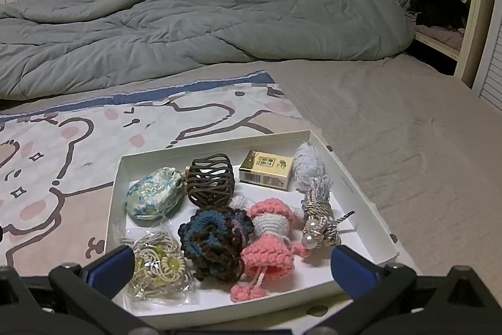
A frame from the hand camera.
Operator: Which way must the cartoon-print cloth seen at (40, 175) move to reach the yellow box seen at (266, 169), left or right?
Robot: Right
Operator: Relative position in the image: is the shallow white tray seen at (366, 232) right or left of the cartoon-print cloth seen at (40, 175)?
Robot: Right
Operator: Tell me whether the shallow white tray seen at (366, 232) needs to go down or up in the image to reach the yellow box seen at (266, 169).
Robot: Up
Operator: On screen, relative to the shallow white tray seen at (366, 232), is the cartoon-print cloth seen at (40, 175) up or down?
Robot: Up
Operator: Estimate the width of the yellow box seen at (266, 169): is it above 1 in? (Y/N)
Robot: Y
